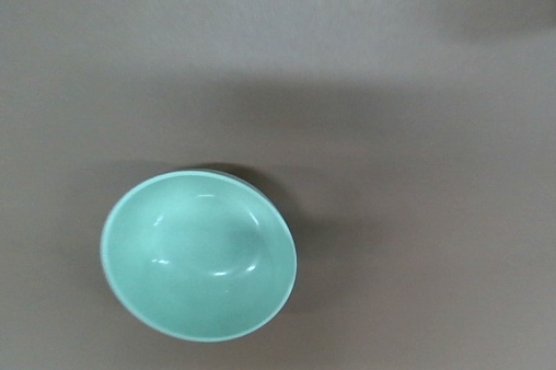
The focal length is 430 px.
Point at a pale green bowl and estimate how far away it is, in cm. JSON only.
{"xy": [199, 253], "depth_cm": 34.8}
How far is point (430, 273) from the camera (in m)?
0.38
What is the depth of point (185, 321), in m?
0.34
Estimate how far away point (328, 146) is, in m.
0.33
